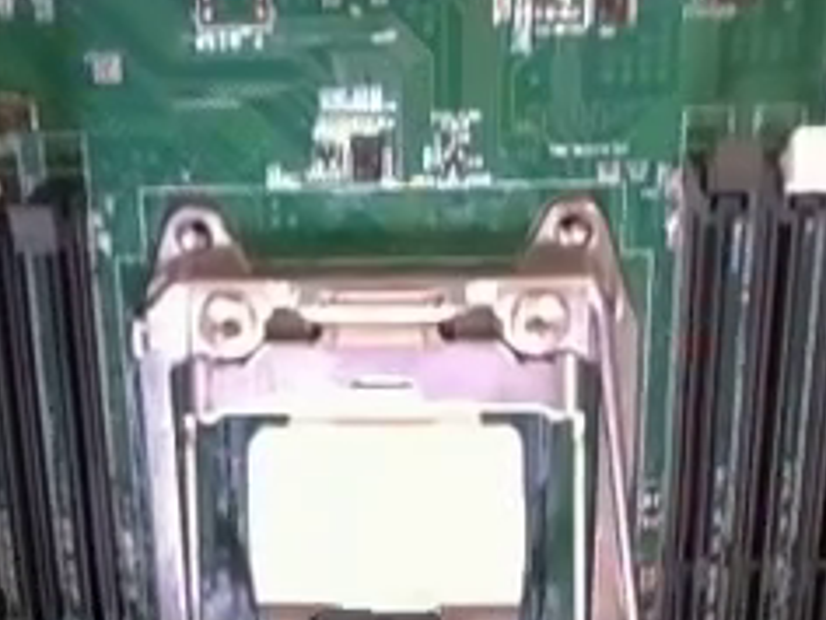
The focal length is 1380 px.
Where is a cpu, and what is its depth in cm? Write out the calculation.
Position in the image: (379, 502)
Edge pixels: (251, 520), (524, 509)
Span in pixels = √((524 − 251)² + (520 − 509)²) = 273 px
True span ≈ 4.2 cm
Distance from the camera = focal length × true span ÷ span in pixels = 1380 × 4.2 ÷ 273 = 21.2 cm
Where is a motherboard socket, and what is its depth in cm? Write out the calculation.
Position in the image: (379, 320)
Edge pixels: (145, 471), (635, 471)
Span in pixels = 635 − 145 = 490 px
True span ≈ 7.6 cm
Distance from the camera = focal length × true span ÷ span in pixels = 1380 × 7.6 ÷ 490 = 21.4 cm
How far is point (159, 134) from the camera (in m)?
0.20
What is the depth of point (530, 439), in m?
0.21
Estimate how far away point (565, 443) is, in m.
0.21
